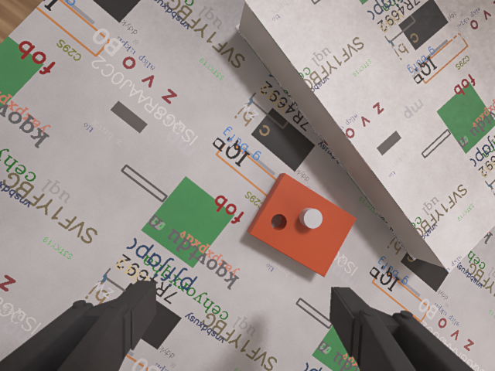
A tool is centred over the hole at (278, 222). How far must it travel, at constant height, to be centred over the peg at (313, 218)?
0.02 metres.
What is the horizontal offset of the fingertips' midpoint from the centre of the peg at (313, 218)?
0.06 metres.
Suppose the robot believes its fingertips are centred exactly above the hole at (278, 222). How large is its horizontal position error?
0.05 metres.
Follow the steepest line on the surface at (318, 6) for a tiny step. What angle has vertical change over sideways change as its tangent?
0°.
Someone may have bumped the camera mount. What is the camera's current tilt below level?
80°.
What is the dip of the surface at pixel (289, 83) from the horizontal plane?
90°.
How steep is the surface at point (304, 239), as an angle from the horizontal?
0°.
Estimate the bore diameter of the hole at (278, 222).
0.01 metres.
